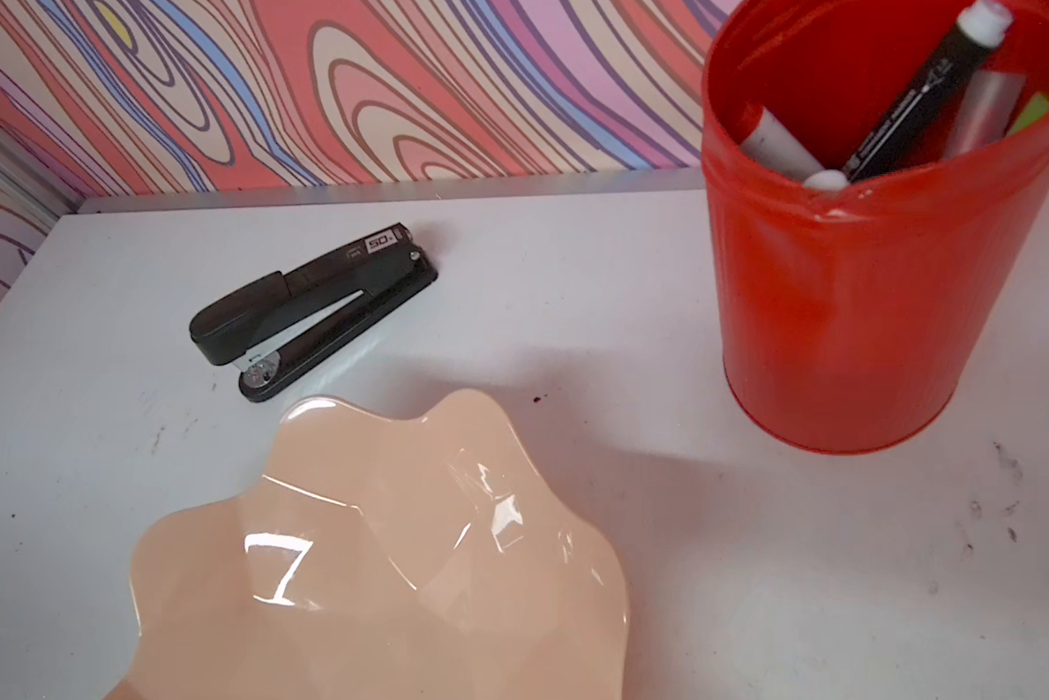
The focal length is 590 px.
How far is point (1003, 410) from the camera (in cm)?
26.1
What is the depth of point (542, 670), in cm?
24.9
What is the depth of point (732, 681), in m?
0.246
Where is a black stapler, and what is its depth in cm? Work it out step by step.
Pixel: (377, 270)
Endpoints: (220, 364), (409, 232)
Size in the image = sqrt((409 - 220)^2 + (364 - 232)^2) = 231 px
True size ≈ 14.1 cm
Distance from the camera = focal length * true size / size in the image = 590 * 14.1 / 231 = 36.0 cm
